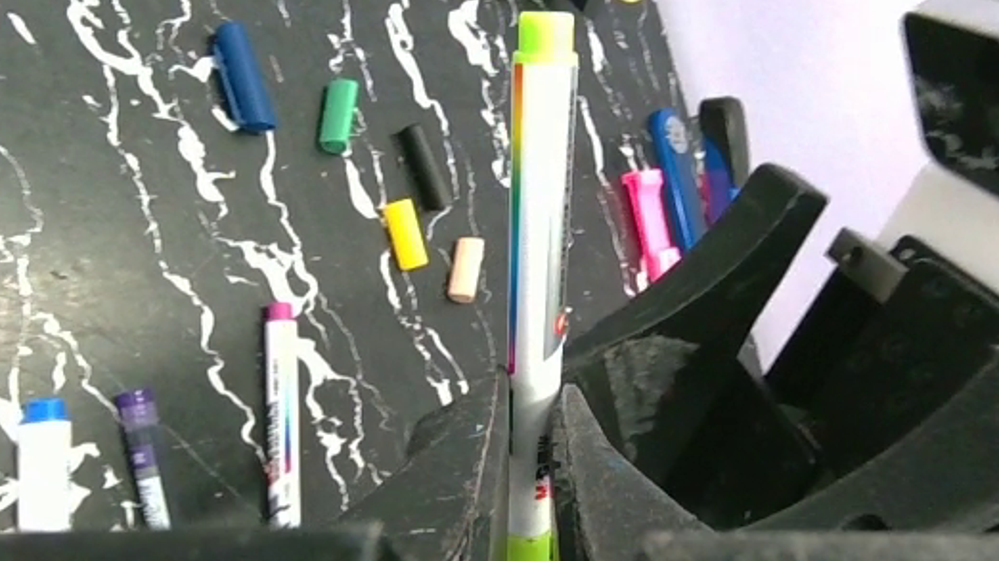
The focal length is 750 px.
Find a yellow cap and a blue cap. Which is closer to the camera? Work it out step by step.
Yellow cap: at (397, 215), depth ~ 33.6 cm
Blue cap: at (44, 408), depth ~ 21.9 cm
Depths: 21.9 < 33.6
Closer to the camera: blue cap
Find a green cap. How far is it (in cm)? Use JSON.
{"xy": [546, 33], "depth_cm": 11.8}
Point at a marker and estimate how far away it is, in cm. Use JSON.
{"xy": [542, 81], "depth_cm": 12.0}
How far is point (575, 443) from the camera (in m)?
0.107
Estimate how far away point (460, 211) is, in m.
0.378
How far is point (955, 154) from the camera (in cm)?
16.6
